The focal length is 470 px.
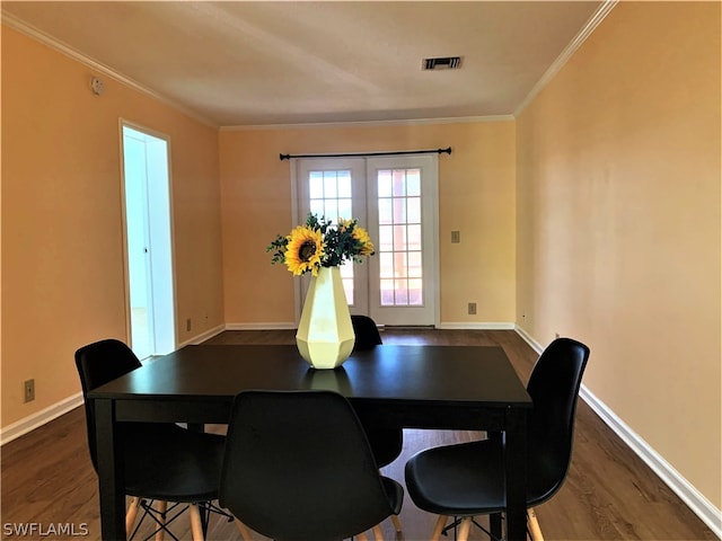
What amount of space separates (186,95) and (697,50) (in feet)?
12.8

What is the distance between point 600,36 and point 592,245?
1262 mm

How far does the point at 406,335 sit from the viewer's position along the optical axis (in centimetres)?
524

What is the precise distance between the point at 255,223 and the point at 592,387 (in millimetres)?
4103

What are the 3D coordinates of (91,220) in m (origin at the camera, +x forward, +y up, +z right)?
(3.39, 0.37, -1.96)

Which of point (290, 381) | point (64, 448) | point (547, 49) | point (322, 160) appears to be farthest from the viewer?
point (322, 160)

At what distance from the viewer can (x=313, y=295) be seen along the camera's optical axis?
58.4 inches

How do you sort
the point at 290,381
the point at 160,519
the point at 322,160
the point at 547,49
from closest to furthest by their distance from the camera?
the point at 290,381, the point at 160,519, the point at 547,49, the point at 322,160

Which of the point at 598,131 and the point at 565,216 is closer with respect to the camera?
the point at 598,131

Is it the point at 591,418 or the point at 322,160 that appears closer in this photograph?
the point at 591,418

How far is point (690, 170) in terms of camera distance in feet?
6.28

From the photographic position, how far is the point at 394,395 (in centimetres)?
125

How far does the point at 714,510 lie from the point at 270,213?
16.1ft

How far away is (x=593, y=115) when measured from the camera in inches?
116

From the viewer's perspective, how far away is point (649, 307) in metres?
2.29

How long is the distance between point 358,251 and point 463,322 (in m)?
4.37

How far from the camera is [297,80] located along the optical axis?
12.9 feet

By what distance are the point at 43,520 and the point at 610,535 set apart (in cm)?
225

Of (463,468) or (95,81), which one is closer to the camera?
(463,468)

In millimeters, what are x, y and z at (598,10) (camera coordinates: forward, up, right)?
(2719, 1517, 1385)

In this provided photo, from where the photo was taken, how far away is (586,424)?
2811mm

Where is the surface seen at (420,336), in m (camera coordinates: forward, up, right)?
(5.18, -0.73, 0.66)

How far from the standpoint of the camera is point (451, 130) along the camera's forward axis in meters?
5.45
